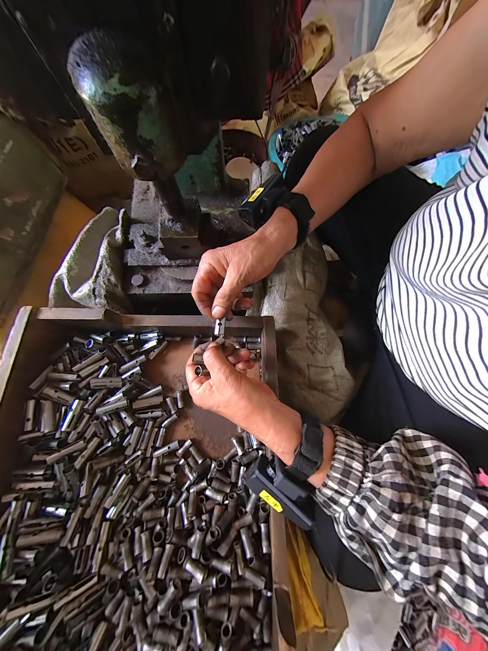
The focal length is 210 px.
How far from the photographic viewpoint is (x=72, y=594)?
22.2cm

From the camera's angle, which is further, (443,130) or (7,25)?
(443,130)

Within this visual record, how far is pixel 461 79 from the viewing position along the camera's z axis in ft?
0.592

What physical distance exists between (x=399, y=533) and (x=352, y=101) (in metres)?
1.020

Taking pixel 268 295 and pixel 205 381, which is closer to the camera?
pixel 205 381

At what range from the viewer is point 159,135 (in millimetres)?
158

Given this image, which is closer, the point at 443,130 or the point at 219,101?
the point at 219,101

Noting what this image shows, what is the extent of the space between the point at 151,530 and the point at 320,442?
223 millimetres

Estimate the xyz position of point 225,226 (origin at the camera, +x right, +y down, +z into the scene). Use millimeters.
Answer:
(-30, -164, 345)

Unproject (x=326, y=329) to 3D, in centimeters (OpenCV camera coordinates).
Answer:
(13.9, 0.6, 35.2)

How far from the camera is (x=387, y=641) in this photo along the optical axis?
0.342 meters

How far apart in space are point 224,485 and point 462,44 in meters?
0.494

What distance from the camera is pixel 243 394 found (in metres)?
0.206

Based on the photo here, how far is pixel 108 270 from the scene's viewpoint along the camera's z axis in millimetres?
321

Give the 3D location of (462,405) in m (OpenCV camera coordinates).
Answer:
(0.234, 0.085, 0.223)

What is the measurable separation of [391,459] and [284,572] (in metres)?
0.169

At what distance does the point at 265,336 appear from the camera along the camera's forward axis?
0.293 m

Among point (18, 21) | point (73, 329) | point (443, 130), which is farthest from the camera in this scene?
point (73, 329)

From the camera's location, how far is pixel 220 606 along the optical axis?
0.214m

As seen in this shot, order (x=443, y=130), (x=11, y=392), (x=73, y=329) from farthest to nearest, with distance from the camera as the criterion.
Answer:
1. (x=73, y=329)
2. (x=11, y=392)
3. (x=443, y=130)

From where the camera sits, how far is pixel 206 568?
8.43 inches

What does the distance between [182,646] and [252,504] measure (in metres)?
0.128

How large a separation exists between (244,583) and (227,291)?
0.319 metres
